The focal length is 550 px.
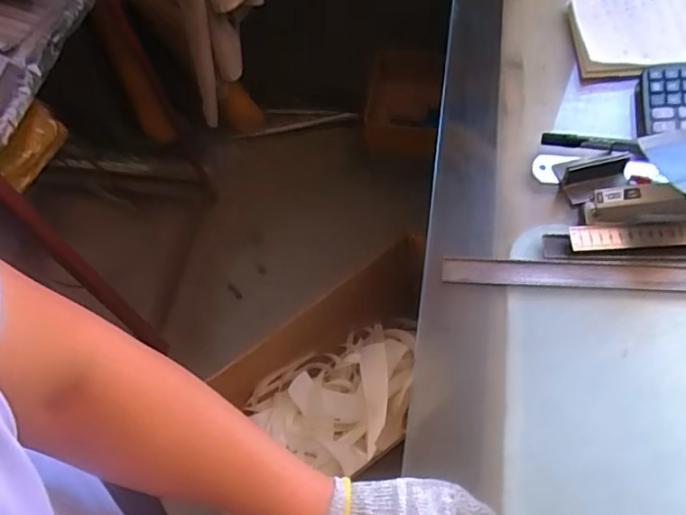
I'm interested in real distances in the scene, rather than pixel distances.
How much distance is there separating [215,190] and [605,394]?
1.429m

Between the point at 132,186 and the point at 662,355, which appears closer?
the point at 662,355

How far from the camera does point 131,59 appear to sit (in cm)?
140.0

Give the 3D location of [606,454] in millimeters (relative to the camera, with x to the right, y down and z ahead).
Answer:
(233, 175, 464)

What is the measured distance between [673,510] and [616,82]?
1.714 ft

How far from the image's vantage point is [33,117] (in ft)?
4.226

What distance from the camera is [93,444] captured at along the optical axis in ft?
1.089

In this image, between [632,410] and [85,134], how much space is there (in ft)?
5.578

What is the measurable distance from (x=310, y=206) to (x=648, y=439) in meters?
1.388

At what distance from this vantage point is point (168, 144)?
1.689m

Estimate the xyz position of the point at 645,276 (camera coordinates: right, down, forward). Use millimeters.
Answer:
(306, 21, 544)

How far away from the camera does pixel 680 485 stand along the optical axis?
0.442m

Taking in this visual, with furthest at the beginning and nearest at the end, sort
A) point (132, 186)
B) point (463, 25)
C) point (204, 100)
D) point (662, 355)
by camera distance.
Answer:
point (132, 186), point (204, 100), point (463, 25), point (662, 355)

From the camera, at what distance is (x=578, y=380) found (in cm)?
50.1

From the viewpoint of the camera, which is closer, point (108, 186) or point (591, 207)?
point (591, 207)

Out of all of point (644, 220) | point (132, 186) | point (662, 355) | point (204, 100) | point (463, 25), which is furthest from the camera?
point (132, 186)

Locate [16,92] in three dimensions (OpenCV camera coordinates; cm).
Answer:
(-49.3, -24.4, 87.4)

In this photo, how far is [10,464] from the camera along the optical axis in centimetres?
26.3

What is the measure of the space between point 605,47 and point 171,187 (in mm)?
1295

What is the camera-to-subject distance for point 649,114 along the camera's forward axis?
0.663 meters

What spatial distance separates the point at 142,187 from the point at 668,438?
1603 millimetres

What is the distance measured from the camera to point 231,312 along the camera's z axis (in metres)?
1.496

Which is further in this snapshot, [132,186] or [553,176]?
[132,186]
